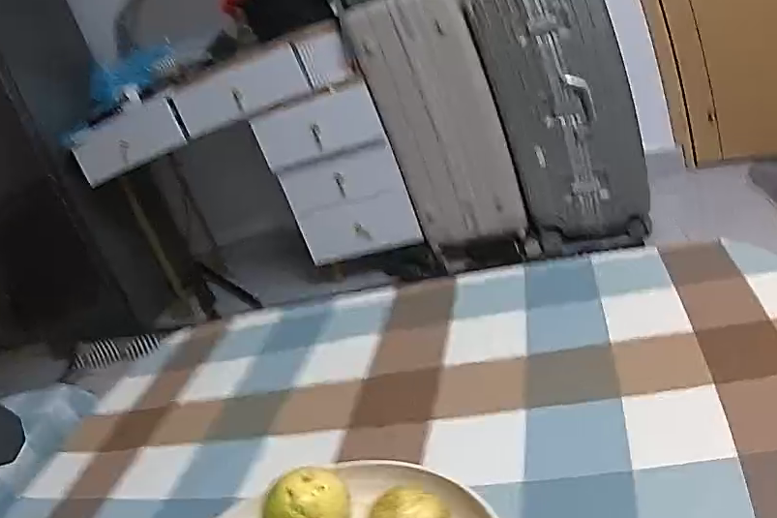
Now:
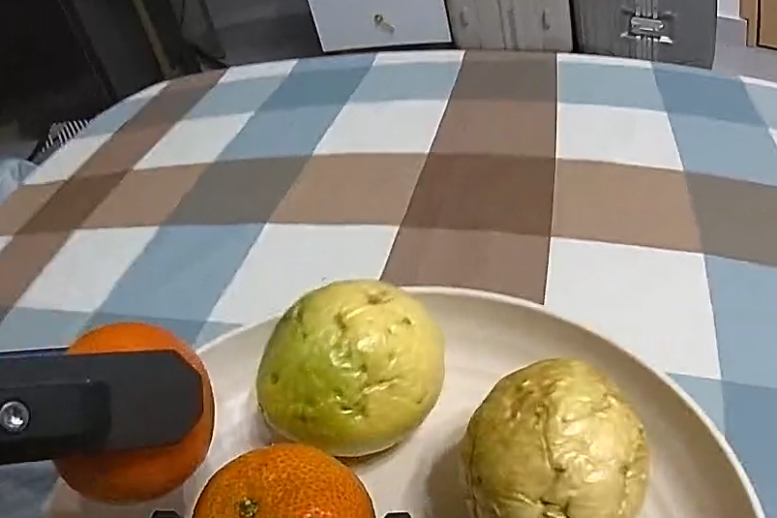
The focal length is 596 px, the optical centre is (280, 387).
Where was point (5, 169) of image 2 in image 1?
[57, 395]
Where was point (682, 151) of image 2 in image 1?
[529, 339]
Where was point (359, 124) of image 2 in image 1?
[323, 360]
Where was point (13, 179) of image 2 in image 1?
[68, 405]
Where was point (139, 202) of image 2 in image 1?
[182, 426]
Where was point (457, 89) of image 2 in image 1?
[388, 323]
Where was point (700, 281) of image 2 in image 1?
[521, 427]
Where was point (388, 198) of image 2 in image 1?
[339, 411]
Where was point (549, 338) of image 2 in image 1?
[410, 477]
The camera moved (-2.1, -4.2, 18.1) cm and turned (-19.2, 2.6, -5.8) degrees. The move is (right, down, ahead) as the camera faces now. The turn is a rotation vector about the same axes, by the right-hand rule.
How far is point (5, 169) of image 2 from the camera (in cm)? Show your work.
Match in image 1: (57, 395)
Lens distortion: too large to triangulate
Depth by eye ≈ 78.7 cm
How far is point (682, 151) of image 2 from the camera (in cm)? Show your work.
Match in image 1: (529, 339)
Lens distortion: too large to triangulate
Depth by eye ≈ 24.4 cm
